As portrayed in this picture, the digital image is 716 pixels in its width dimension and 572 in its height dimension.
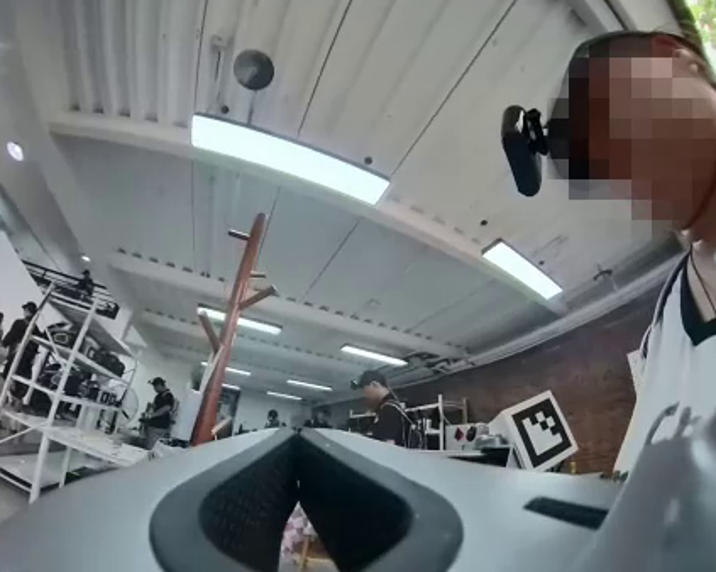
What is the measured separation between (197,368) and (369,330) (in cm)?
373.5

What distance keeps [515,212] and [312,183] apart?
1763 millimetres

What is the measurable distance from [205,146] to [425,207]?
171.4 centimetres

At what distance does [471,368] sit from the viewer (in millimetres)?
4513

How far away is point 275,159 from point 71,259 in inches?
286.06

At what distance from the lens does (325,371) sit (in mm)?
4733

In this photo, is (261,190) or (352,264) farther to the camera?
(352,264)

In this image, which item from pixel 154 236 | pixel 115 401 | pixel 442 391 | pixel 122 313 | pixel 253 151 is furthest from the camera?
pixel 442 391

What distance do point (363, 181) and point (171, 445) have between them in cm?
156.6

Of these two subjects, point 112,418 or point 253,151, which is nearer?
point 253,151

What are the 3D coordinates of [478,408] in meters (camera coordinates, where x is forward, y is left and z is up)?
(4.038, -2.101, -2.009)

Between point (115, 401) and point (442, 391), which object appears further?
point (442, 391)

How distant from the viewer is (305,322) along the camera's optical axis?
3.742m

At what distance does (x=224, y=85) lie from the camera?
1.254m

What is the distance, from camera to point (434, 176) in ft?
6.303

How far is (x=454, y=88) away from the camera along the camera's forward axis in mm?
1381

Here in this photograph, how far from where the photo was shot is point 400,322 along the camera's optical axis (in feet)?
12.874

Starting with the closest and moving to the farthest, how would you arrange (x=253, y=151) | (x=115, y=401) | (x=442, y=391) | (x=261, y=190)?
(x=253, y=151), (x=261, y=190), (x=115, y=401), (x=442, y=391)

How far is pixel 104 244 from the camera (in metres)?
2.205

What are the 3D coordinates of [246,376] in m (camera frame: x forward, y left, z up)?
(4.517, 2.156, -1.802)

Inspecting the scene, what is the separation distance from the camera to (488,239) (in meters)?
2.470

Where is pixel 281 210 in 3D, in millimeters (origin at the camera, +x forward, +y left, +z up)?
(2154, 651, 677)

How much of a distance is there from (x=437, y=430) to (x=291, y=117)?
4510 mm
